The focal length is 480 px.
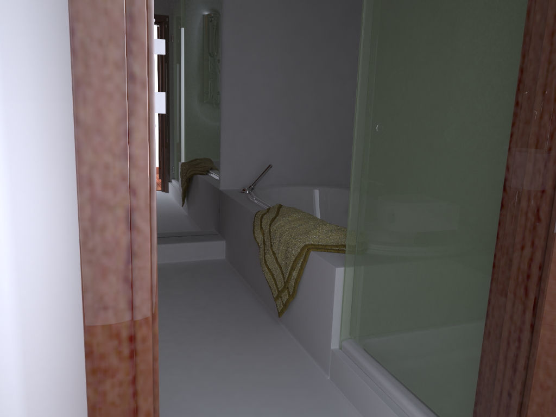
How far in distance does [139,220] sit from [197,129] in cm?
275

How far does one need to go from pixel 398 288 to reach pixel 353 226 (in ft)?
1.03

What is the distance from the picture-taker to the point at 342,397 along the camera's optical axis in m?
1.75

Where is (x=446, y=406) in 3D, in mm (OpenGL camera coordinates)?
(466, -550, -1335)

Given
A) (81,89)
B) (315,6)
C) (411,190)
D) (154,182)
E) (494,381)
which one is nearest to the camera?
(81,89)

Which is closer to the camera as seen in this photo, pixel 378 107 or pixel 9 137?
pixel 9 137

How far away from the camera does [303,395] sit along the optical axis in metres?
1.76

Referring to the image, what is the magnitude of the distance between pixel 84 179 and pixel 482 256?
0.98 m

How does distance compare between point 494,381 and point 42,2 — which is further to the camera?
point 494,381

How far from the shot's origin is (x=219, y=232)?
3.45m

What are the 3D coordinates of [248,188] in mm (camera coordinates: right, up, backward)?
(-200, 136, -3307)

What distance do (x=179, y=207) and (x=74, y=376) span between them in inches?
107

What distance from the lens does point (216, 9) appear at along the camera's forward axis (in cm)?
313

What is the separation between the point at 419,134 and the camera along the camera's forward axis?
1397 mm

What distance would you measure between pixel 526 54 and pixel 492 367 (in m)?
0.65

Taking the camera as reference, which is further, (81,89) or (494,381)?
(494,381)

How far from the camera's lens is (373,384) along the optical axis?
1.62 metres

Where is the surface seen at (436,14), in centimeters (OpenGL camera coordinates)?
(43, 53, -131)

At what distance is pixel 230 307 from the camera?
251 centimetres

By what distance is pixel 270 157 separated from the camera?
11.4ft

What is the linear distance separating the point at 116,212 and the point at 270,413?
1299mm

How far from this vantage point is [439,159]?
52.0 inches

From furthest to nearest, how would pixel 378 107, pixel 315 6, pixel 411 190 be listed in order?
pixel 315 6 → pixel 378 107 → pixel 411 190
